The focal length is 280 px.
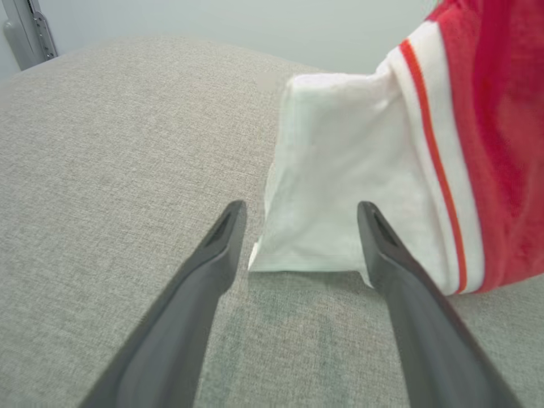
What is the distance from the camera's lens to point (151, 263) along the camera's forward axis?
0.528 ft

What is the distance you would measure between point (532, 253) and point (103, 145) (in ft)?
0.927

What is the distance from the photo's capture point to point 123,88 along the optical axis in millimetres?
272

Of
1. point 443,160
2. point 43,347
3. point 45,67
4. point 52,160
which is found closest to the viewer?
point 443,160

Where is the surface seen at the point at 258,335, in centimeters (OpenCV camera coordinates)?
(-0.6, 6.8, 14.4)

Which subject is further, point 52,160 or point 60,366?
point 52,160

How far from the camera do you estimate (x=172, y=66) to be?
31.9cm

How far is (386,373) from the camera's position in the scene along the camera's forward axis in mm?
138

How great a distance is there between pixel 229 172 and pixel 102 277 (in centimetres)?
10.3

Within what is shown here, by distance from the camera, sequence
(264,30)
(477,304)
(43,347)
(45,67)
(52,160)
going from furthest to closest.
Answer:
(264,30) → (45,67) → (52,160) → (477,304) → (43,347)

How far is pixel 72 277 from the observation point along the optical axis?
0.498 feet

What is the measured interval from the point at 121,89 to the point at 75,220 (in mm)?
158

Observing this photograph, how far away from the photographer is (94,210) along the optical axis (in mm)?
177

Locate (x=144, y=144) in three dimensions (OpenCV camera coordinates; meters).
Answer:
(-0.098, -0.047, 0.219)

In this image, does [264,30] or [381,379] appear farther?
[264,30]

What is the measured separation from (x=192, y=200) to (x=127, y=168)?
0.055m

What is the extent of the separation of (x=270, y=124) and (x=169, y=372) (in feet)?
0.747

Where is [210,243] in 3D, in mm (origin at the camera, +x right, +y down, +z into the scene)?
(-18, 12, 84)

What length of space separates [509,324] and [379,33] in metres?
0.640

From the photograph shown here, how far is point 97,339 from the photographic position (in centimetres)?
13.7

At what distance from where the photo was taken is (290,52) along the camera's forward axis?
0.659 m

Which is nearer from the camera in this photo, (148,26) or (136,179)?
(136,179)

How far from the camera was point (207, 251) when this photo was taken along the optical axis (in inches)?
3.19
